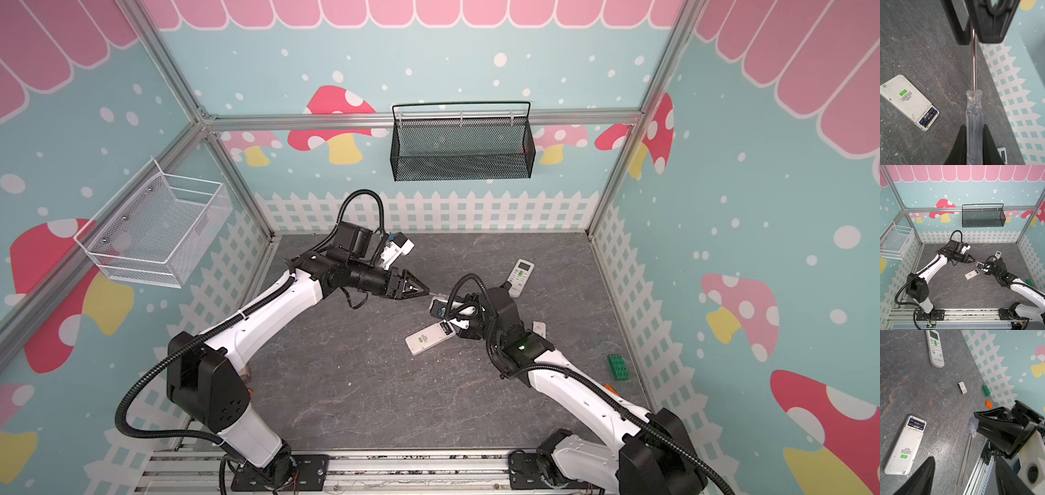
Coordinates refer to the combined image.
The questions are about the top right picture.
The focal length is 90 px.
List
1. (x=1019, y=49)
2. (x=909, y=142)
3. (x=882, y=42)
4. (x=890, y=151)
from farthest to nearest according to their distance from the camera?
1. (x=1019, y=49)
2. (x=882, y=42)
3. (x=909, y=142)
4. (x=890, y=151)

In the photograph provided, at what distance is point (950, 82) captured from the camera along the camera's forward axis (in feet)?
1.140

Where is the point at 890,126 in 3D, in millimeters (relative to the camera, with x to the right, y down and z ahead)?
(-149, 87, 222)

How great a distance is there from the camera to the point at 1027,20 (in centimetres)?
39.6

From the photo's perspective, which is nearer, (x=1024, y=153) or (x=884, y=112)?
(x=884, y=112)

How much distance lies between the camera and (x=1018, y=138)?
0.515 meters

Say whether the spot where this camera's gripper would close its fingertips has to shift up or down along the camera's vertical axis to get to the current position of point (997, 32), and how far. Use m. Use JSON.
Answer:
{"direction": "up", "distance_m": 0.074}

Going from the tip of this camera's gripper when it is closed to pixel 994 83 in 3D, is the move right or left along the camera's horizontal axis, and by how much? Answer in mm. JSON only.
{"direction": "right", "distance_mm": 178}

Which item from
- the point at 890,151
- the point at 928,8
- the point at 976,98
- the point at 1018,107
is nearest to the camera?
the point at 976,98

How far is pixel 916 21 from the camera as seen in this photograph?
0.339 metres

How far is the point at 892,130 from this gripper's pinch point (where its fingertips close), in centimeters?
20.7

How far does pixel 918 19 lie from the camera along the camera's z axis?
0.346 meters

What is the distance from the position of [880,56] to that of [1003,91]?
1.788 feet

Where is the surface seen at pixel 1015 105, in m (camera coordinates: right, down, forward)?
(0.306, 0.122, 0.500)

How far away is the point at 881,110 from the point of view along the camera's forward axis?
0.728ft

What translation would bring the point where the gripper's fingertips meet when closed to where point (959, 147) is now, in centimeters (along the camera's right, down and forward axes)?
(-1.4, -0.6, -3.1)

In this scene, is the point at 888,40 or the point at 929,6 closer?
the point at 888,40

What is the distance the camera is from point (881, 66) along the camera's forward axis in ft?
0.804

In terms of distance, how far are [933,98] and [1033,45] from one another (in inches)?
19.12

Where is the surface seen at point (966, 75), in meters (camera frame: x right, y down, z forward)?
(0.020, -0.030, 0.408)

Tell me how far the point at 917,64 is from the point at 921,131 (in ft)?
0.570

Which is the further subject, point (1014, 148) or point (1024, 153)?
point (1024, 153)

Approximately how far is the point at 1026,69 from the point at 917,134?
0.507 meters

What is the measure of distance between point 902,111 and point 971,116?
0.203m

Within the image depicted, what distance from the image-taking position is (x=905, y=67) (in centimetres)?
27.6

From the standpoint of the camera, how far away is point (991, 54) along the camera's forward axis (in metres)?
0.560

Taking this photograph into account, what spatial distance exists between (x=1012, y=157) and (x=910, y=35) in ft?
2.081
